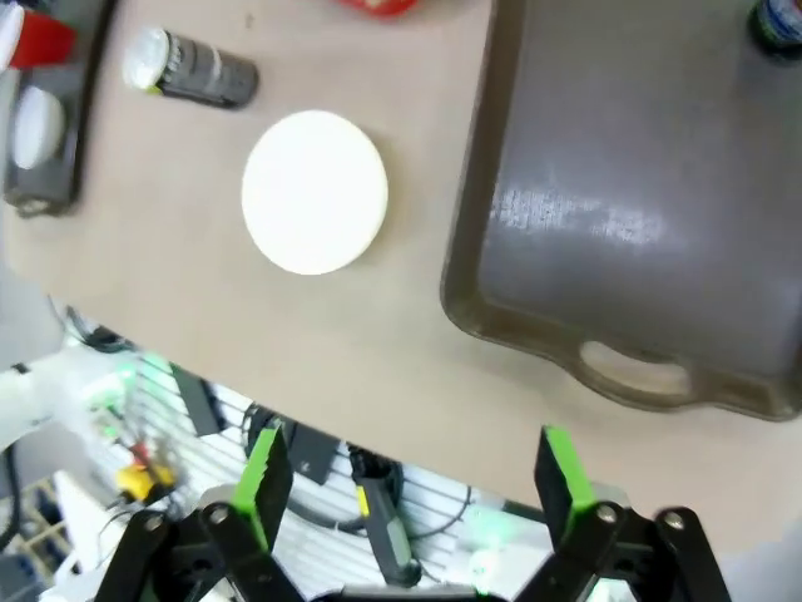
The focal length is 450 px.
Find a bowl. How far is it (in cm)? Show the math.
Pixel: (315, 191)
Edges: (314, 110), (314, 275)
Size in the image = 275 - 110 = 165 px
Real size ≈ 11.4 cm
Depth = focal length × real size / size in the image = 450 × 11.4 / 165 = 31.1 cm
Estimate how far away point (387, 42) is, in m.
0.309
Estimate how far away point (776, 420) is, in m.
0.232
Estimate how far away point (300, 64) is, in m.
0.337
